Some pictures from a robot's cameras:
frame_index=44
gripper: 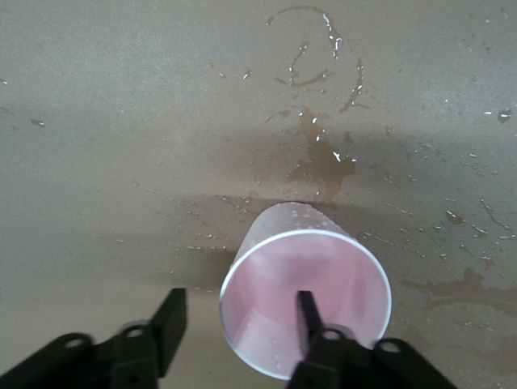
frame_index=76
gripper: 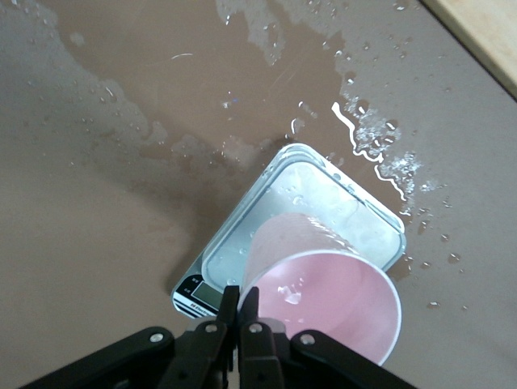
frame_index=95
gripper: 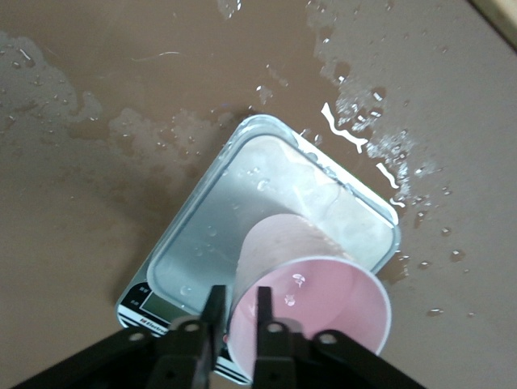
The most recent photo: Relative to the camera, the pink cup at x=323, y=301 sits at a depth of twenty centimetres.
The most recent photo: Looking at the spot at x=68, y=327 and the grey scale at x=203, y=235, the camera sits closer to the grey scale at x=203, y=235.
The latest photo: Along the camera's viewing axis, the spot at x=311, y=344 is eleven centimetres out.
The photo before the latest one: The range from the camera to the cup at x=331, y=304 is twenty centimetres.
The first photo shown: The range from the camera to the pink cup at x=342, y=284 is eighteen centimetres.
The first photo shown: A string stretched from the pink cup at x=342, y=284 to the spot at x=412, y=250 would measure seven centimetres.
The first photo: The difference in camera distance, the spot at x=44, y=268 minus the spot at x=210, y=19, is four centimetres.
